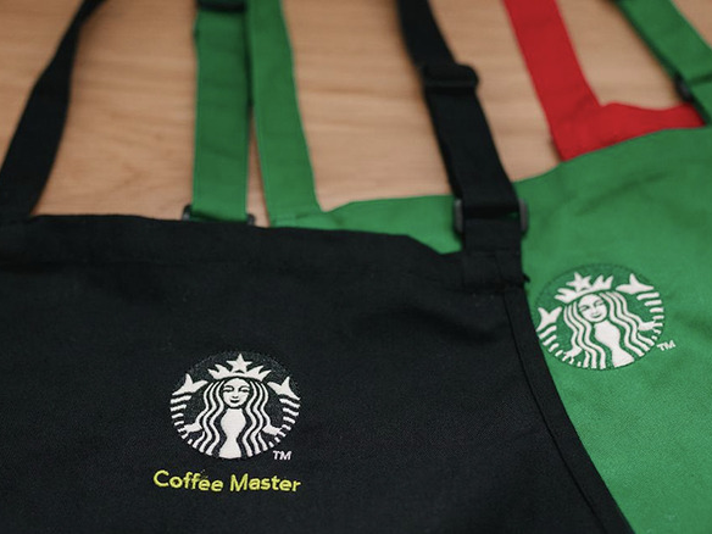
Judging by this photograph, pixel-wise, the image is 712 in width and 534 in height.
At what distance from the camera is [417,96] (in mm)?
820

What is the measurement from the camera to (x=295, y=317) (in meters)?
0.61

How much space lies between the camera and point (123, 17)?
85 centimetres

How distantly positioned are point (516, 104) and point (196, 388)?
0.45 metres

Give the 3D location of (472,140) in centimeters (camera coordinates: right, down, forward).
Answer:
(11, -12, 74)

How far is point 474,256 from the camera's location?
657 millimetres

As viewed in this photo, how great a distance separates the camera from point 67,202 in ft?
2.31

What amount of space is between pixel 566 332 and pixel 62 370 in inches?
15.6

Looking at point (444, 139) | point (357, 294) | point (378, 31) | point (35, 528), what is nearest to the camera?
point (35, 528)

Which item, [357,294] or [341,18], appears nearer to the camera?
[357,294]

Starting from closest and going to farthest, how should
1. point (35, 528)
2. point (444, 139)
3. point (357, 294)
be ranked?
point (35, 528)
point (357, 294)
point (444, 139)

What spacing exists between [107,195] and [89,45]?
0.21 m

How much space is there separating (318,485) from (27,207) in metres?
0.35

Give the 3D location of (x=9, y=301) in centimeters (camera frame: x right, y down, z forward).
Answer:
(-28, 3, 61)

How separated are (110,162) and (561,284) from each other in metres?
0.43

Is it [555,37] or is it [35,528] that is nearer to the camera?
[35,528]

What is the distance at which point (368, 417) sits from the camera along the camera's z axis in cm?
57

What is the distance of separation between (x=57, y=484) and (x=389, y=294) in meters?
0.28

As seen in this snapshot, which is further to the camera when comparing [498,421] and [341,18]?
[341,18]

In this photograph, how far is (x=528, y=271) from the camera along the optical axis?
26.4 inches

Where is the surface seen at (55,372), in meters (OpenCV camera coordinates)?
(-0.23, 0.08, 0.58)

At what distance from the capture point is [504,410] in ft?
1.92

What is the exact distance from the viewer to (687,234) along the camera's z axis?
0.68 metres
